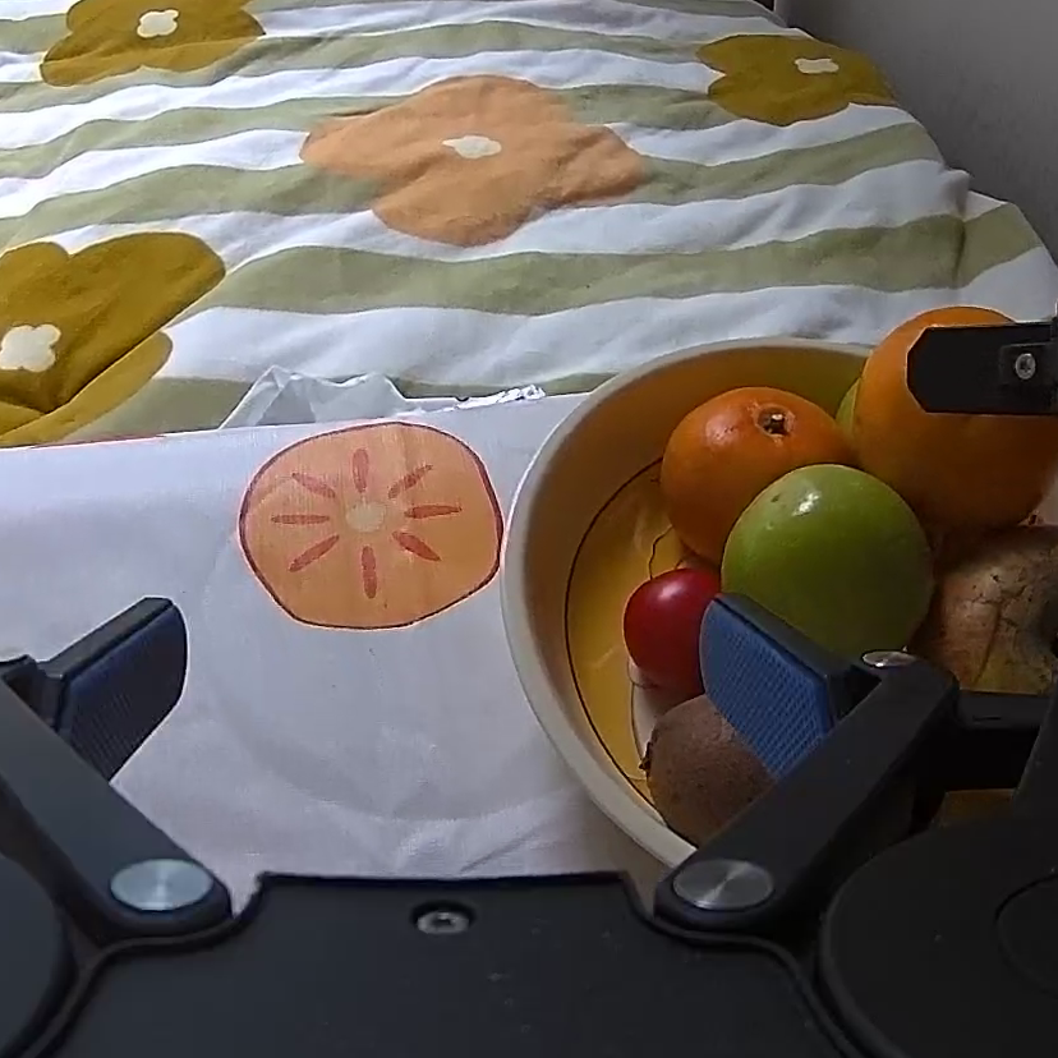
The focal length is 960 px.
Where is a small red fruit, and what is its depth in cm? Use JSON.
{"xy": [671, 629], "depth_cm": 24.0}
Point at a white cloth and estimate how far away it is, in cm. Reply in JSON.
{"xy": [77, 533], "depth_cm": 29.4}
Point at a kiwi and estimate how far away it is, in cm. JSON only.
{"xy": [703, 769], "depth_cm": 20.1}
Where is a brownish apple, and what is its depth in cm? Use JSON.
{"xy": [1048, 622], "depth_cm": 18.9}
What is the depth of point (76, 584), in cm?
27.9
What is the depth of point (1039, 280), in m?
0.646
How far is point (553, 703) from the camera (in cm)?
21.5
